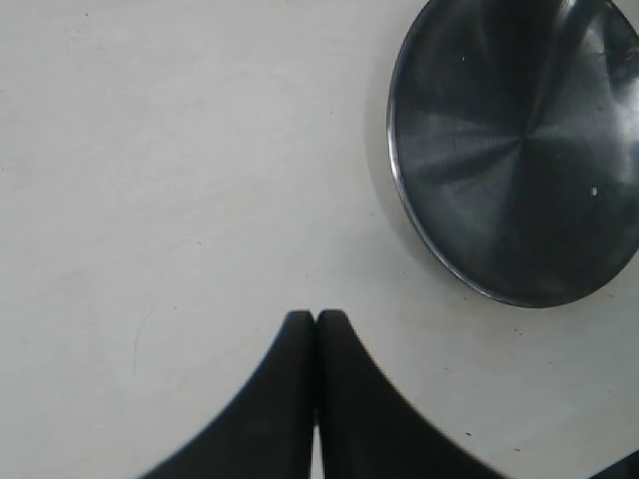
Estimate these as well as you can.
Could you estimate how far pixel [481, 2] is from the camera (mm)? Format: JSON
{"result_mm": 299}
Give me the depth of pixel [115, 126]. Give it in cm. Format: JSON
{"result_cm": 23.6}
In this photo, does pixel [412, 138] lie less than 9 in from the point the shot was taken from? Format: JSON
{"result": false}
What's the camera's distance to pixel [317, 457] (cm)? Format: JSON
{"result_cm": 10.3}
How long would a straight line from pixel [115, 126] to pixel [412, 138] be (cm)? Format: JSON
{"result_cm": 15.3}
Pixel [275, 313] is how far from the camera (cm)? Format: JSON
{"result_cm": 26.6}
